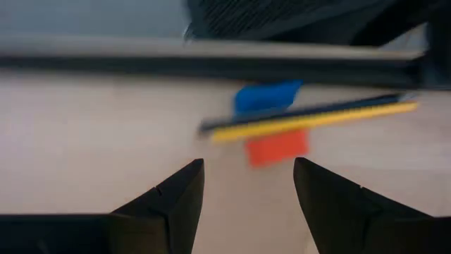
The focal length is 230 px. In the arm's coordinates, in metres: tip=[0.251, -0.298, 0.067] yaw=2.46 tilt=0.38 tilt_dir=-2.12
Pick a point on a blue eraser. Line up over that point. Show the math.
Blue eraser: pixel (266, 95)
Where the gripper would land: (244, 152)
Offset right in the picture ≈ 0.016 m
Offset up in the picture ≈ 0.044 m
Picture right, in the arm's axes = (cos(yaw), sin(yaw)) = (cos(2.46), sin(2.46)) = (-0.777, 0.630)
Picture up, in the arm's axes = (-sin(yaw), cos(yaw)) = (-0.630, -0.777)
Move = offset right * picture right + offset up * picture up = 0.016 * (-0.777, 0.630) + 0.044 * (-0.630, -0.777) = (-0.040, -0.024) m
Goal = tip + move = (0.251, -0.298) + (-0.040, -0.024) = (0.211, -0.322) m
Length of the move = sqrt((-0.040)^2 + (-0.024)^2) = 0.047 m
Lined up before the move (within 0.02 m)? 0.047 >= 0.02, so no
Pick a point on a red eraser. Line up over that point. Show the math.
Red eraser: pixel (277, 149)
Where the gripper would land: (244, 152)
Offset right in the picture ≈ 0.027 m
Offset up in the picture ≈ 0.003 m
Picture right, in the arm's axes = (cos(yaw), sin(yaw)) = (cos(2.46), sin(2.46)) = (-0.777, 0.630)
Picture up, in the arm's axes = (-sin(yaw), cos(yaw)) = (-0.630, -0.777)
Move = offset right * picture right + offset up * picture up = 0.027 * (-0.777, 0.630) + 0.003 * (-0.630, -0.777) = (-0.023, 0.015) m
Goal = tip + move = (0.251, -0.298) + (-0.023, 0.015) = (0.228, -0.283) m
Length of the move = sqrt((-0.023)^2 + 0.015^2) = 0.027 m
Lined up before the move (within 0.02 m)? 0.027 >= 0.02, so no
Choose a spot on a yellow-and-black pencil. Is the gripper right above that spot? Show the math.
Yellow-and-black pencil: pixel (309, 121)
Where the gripper would land: (244, 152)
Offset right in the picture ≈ 0.051 m
Offset up in the picture ≈ 0.026 m
Picture right, in the arm's axes = (cos(yaw), sin(yaw)) = (cos(2.46), sin(2.46)) = (-0.777, 0.630)
Picture up, in the arm's axes = (-sin(yaw), cos(yaw)) = (-0.630, -0.777)
Move = offset right * picture right + offset up * picture up = 0.051 * (-0.777, 0.630) + 0.026 * (-0.630, -0.777) = (-0.056, 0.012) m
Goal = tip + move = (0.251, -0.298) + (-0.056, 0.012) = (0.195, -0.286) m
Length of the move = sqrt((-0.056)^2 + 0.012^2) = 0.057 m
Lined up (within 0.02 m)? 0.057 >= 0.02, so no
